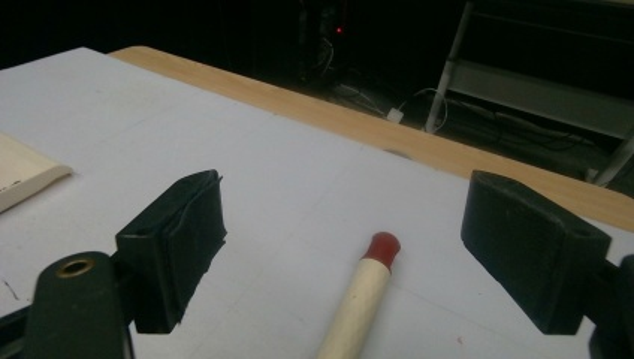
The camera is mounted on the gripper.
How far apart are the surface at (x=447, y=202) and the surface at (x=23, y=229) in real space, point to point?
35.4cm

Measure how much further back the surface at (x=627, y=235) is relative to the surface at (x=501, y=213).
19.6cm

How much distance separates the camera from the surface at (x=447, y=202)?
29.9cm

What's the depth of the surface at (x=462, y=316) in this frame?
21.5cm

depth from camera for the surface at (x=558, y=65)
127.9cm

